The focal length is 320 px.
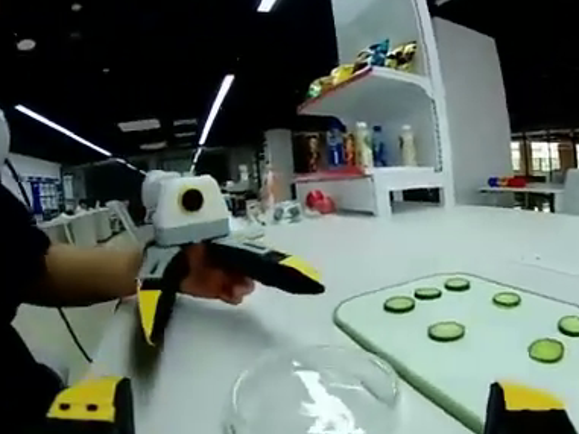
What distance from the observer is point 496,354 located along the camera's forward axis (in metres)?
0.188

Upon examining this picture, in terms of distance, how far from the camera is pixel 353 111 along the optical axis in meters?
1.551

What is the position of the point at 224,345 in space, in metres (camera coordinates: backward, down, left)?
(-0.280, 0.120, 0.062)

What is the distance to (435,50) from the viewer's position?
1.131m

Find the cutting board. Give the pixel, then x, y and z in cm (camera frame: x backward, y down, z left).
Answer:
(491, 346), at (-19.9, 10.1, -15.8)

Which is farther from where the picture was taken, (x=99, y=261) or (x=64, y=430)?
(x=99, y=261)

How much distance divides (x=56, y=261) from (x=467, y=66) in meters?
3.576

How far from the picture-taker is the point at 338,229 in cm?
86.5

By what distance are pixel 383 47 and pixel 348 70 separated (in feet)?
0.784

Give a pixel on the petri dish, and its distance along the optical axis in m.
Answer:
(313, 404), 0.184 m

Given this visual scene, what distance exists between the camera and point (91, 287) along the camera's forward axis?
37.5 cm

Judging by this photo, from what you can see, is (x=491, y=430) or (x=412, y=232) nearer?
(x=491, y=430)

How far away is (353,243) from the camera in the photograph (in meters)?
0.669

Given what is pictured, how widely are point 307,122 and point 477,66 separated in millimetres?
4054

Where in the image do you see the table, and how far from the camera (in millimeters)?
(184, 390), 207 millimeters

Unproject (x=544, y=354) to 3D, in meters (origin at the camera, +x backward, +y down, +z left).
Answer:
(-0.165, 0.100, -0.189)

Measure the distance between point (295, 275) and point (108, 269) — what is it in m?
0.277

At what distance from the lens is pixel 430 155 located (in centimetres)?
119.1

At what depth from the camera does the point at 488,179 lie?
2.518 m

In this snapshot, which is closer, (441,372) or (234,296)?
(441,372)
